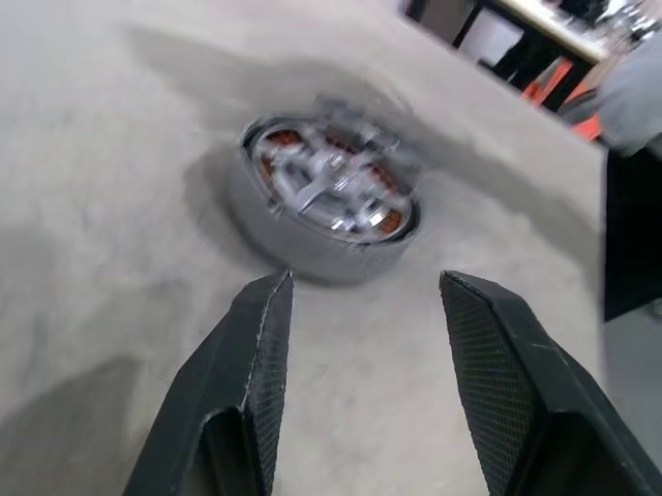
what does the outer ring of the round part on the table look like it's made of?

Grey metal, by the look of it

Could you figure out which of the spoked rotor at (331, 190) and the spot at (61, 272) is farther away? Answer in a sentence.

Checking the spoked rotor at (331, 190) against the spot at (61, 272), the farther from the camera turns out to be the spoked rotor at (331, 190).

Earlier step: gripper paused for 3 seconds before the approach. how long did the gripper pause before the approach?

It paused for 3 seconds.

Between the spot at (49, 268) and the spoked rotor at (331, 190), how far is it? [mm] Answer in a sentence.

The straight-line distance between the spoked rotor at (331, 190) and the spot at (49, 268) is 121mm.

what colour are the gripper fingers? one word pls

Black

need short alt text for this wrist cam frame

Open gripper near a round motor-like part

